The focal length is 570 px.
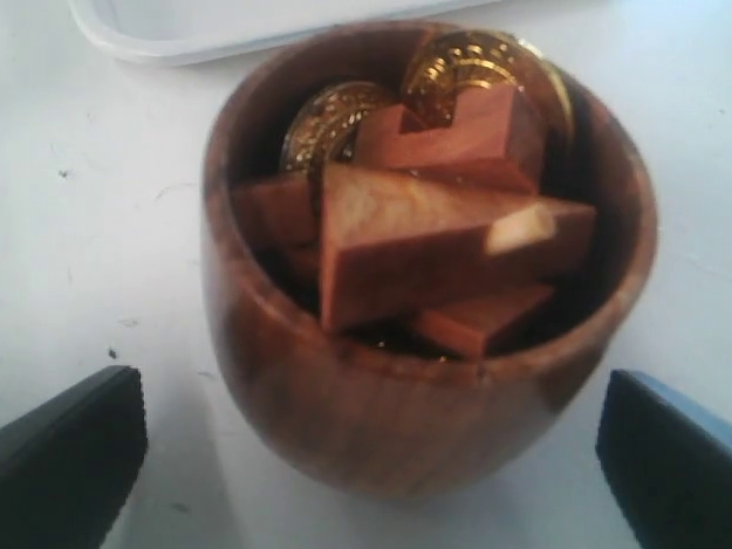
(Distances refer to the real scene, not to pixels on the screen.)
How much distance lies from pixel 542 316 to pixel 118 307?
0.359ft

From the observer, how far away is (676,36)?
23.5 centimetres

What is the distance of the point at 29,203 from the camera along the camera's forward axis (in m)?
0.160

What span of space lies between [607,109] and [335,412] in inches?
2.57

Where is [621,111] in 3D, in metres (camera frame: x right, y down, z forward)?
(0.093, -0.059, 0.208)

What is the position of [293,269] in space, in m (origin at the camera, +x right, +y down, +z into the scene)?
(-0.011, -0.001, 0.090)

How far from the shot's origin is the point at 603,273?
0.281 ft

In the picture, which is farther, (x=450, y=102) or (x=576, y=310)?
(x=450, y=102)

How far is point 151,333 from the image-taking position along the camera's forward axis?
145mm

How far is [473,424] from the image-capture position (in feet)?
0.247

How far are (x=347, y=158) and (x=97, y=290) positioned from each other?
8.1cm

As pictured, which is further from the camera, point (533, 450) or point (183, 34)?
point (183, 34)

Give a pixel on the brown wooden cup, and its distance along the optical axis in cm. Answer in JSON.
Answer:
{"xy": [425, 343], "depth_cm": 7.6}

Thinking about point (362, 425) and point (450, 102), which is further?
point (450, 102)

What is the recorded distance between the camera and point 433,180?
0.093m

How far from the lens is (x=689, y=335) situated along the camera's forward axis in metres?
0.164

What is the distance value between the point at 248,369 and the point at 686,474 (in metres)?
0.070

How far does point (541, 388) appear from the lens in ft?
0.244
